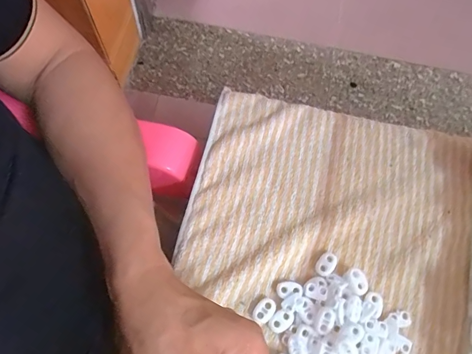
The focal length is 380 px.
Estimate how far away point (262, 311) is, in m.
0.320
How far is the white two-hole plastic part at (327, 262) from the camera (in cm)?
33.7
